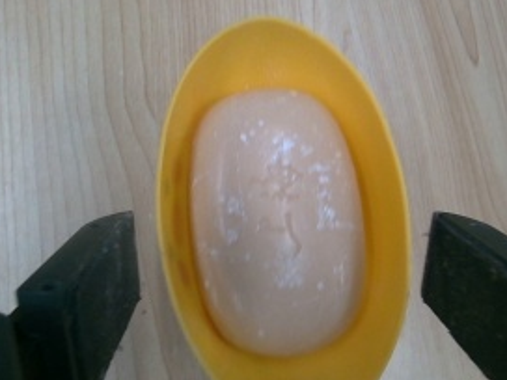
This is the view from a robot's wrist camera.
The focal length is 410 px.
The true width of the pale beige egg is 0.053 meters.
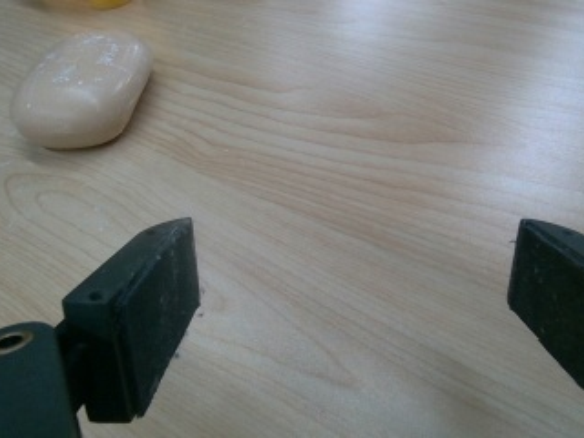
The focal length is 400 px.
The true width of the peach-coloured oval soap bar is 0.049 meters.
